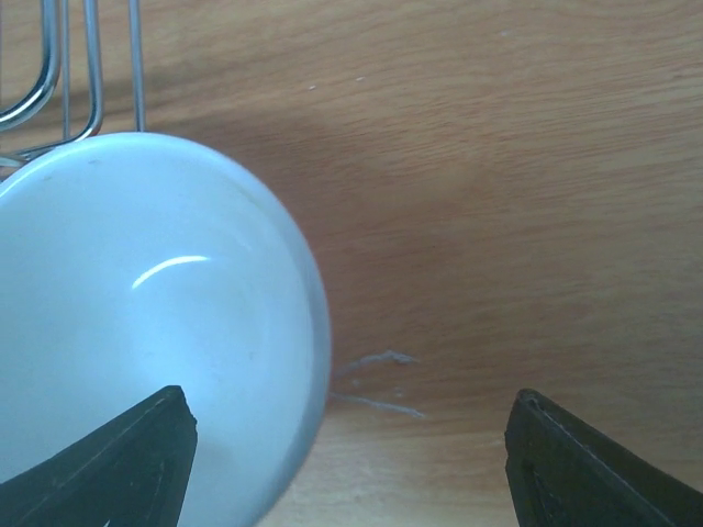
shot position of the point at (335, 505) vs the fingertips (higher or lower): lower
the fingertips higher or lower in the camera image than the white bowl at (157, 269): lower
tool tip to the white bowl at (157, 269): 10.1 centimeters
